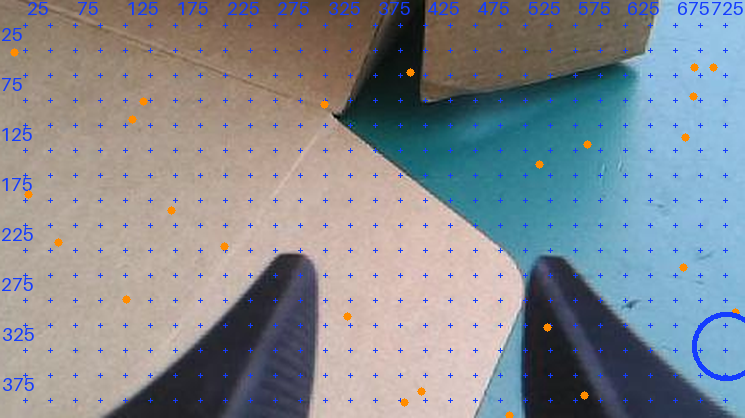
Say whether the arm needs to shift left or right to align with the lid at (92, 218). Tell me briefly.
Confirmed: left.
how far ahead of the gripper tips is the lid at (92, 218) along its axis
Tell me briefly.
16.3 centimetres ahead.
